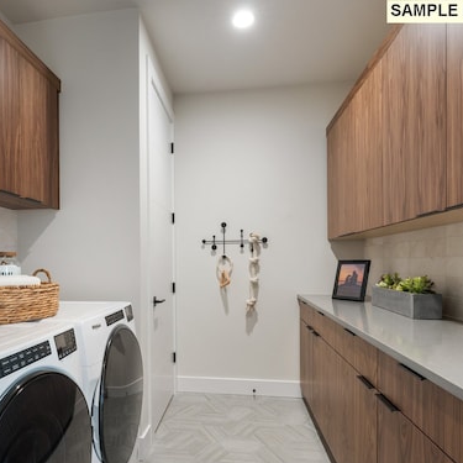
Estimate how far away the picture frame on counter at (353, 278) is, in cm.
262.2
